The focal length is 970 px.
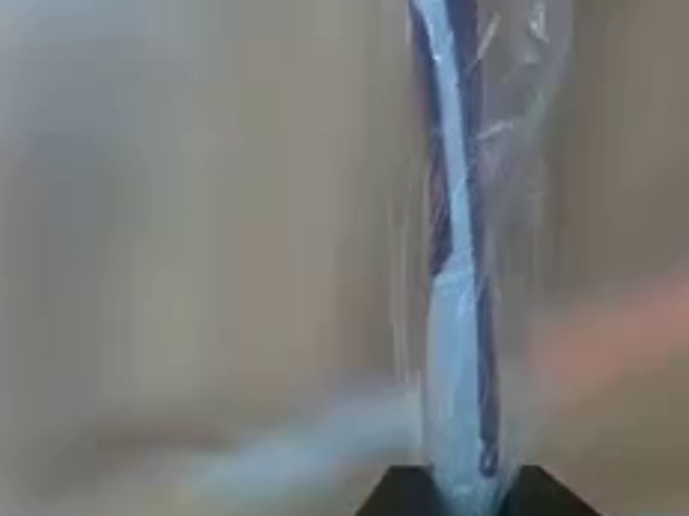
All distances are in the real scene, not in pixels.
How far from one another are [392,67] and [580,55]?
2.8cm

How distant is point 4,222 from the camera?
14.6cm

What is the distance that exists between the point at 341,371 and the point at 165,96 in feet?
0.162

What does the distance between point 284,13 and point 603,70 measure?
0.047 metres

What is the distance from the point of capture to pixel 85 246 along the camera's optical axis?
147 millimetres

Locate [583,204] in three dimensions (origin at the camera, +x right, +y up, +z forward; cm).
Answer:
(3.7, 0.8, 14.9)

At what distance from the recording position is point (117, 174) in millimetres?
145

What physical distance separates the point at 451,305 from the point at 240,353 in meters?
0.051

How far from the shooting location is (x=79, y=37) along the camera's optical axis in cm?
14.0

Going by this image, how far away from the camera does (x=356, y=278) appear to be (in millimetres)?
150

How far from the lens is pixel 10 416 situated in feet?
0.500

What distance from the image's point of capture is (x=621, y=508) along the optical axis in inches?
6.34

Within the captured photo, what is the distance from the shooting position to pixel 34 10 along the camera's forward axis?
0.457 ft

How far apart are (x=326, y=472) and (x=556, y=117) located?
6.7 cm

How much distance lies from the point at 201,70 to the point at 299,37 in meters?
0.015

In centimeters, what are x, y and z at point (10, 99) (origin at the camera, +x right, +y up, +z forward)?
(-4.7, 2.2, 14.2)

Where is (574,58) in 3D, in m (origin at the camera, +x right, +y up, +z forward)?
(0.034, 0.029, 0.144)

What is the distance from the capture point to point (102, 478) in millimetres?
156
